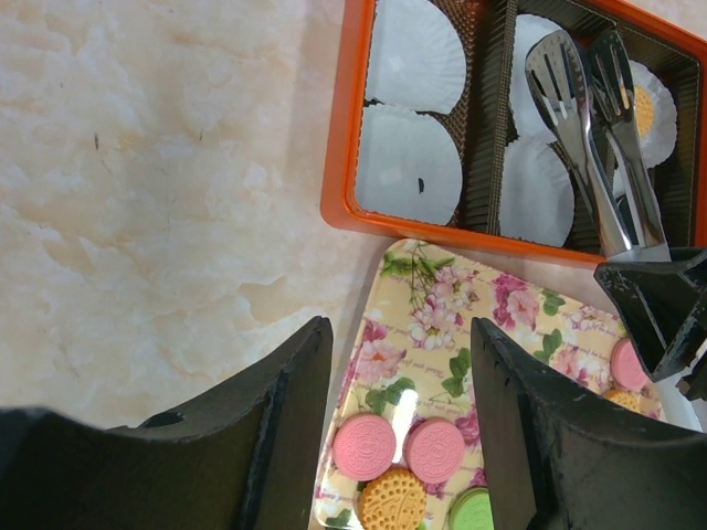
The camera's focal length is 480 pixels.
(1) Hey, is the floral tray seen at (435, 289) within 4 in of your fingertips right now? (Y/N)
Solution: N
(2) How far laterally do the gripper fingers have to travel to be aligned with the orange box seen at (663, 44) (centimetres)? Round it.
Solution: right: 22 cm
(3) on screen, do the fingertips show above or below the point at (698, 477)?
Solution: above
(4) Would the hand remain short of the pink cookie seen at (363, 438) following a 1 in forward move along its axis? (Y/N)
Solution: Y
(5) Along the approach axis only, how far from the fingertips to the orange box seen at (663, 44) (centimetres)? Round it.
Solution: 32 cm
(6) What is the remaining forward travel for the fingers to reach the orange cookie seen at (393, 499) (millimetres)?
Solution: 5 mm
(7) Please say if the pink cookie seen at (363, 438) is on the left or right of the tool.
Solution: left
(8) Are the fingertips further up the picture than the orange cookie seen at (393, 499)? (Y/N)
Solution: Y
